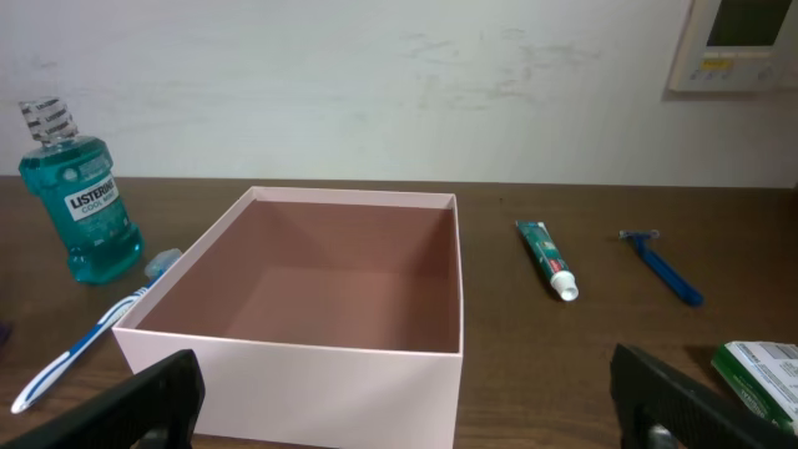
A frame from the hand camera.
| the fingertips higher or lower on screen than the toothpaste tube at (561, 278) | Lower. |
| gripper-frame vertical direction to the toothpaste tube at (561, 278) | Down. |
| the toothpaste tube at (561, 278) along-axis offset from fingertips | 252 mm. |
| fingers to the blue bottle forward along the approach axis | 272 mm. |
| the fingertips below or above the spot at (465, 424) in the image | Above. |
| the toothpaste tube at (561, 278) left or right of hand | Right. |
